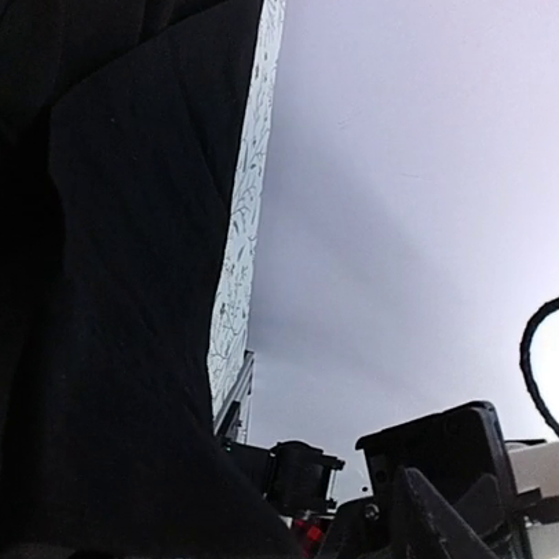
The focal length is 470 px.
1. How far sideways must you move the gripper to be aligned with the cloth at (46, 81)?
(A) right: 7.5 cm (B) left: 7.5 cm
(B)
2. What's the remaining forward stroke to the cloth at (46, 81)?
(A) 11.1 cm (B) 7.7 cm
(B)
3. Measure how far the cloth at (46, 81) sits above or below the gripper's centerline in the wrist view.
(A) down: 8.1 cm (B) up: 8.1 cm
(B)
